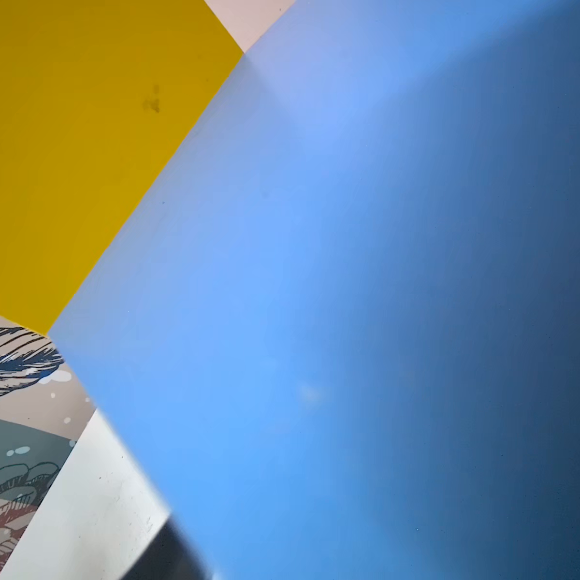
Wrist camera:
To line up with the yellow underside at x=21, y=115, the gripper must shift left.
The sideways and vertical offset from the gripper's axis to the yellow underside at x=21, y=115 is 13.3 centimetres left and 8.7 centimetres up.
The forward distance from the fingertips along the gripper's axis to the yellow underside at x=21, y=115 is 10.5 centimetres.
